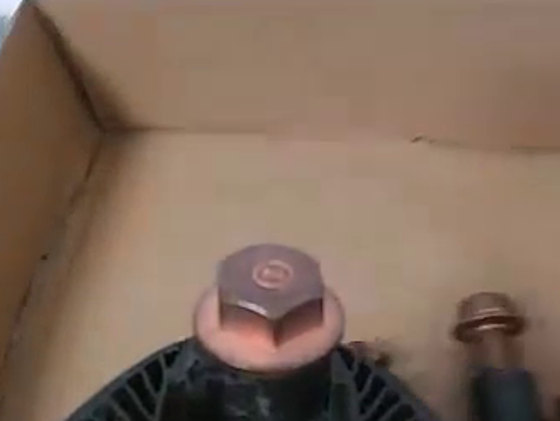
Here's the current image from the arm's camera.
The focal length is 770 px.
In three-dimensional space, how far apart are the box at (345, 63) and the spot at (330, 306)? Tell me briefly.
Close to 146 mm.
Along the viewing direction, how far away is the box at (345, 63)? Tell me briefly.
Looks like 251 mm.
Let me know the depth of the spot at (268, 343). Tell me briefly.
Approximately 113 mm.
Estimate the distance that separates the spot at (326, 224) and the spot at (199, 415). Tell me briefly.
Roughly 148 mm in a straight line.
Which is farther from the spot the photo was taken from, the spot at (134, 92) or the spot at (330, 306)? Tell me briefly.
The spot at (134, 92) is the more distant one.
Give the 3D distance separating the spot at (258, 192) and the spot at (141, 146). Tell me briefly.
roughly 49 mm
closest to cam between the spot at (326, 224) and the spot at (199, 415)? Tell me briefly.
Closer: the spot at (199, 415)
